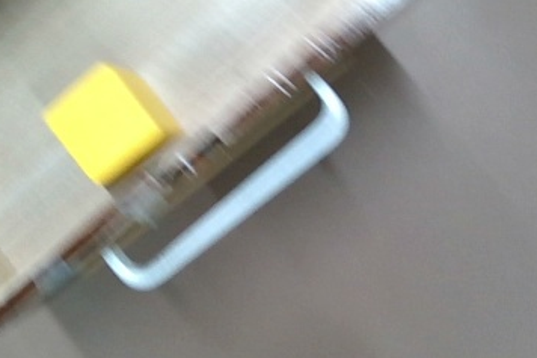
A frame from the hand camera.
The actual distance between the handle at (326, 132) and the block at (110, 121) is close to 0.12 meters.
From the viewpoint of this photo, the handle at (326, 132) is 0.33 meters away.
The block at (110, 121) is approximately 0.06 meters in width.
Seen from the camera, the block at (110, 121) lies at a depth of 0.31 meters.
